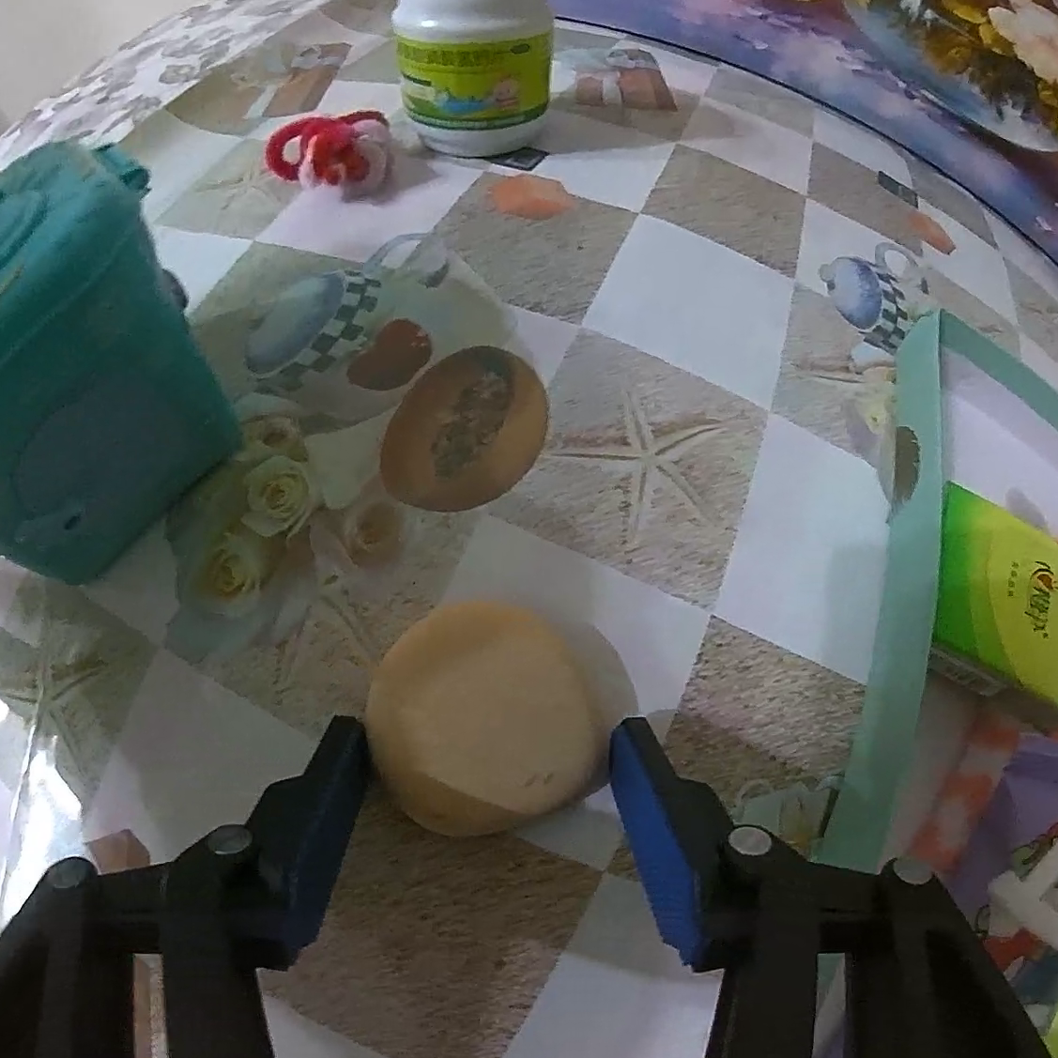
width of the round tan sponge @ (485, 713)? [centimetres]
4.8cm.
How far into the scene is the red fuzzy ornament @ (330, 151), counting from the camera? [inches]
6.2in.
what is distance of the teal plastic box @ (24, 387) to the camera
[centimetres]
7.6cm.
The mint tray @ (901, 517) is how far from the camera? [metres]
0.129m.
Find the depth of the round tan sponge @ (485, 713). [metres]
0.114m.
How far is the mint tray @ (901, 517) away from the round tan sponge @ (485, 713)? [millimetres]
124mm.
